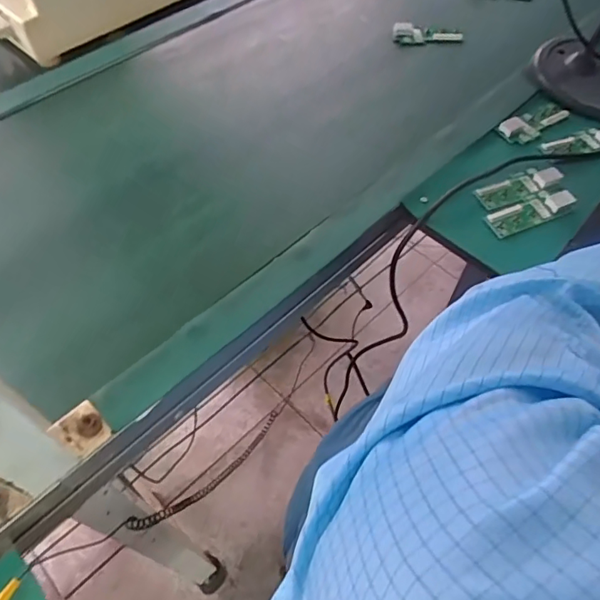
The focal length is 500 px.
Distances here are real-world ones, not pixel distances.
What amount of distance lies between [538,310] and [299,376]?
98.6 cm

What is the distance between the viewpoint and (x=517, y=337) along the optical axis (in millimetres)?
222

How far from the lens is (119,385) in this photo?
0.43 meters

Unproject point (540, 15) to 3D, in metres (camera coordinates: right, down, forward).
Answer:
(0.349, -0.412, 0.729)

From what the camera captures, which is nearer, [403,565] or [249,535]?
[403,565]

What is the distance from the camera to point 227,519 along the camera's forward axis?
105.1 centimetres

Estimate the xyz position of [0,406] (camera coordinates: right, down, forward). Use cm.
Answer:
(-16.9, 6.0, 28.5)

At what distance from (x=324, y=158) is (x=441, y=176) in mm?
173

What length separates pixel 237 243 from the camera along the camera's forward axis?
0.56m

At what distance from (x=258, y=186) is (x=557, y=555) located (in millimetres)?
624

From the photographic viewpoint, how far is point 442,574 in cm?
10.5

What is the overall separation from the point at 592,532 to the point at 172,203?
0.49 meters

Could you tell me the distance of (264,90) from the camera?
0.69 m

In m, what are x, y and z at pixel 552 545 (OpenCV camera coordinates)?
(0.052, 0.051, 0.104)

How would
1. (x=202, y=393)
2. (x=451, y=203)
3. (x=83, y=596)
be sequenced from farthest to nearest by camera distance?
1. (x=83, y=596)
2. (x=451, y=203)
3. (x=202, y=393)

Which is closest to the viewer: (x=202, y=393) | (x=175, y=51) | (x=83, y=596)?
(x=202, y=393)

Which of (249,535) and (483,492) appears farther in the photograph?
(249,535)

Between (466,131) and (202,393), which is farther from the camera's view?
(466,131)

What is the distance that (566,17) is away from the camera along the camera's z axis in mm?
721

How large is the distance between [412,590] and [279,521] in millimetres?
1044

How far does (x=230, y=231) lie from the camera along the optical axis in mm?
565

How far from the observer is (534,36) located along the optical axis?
76.0 cm

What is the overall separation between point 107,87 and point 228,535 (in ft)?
2.80
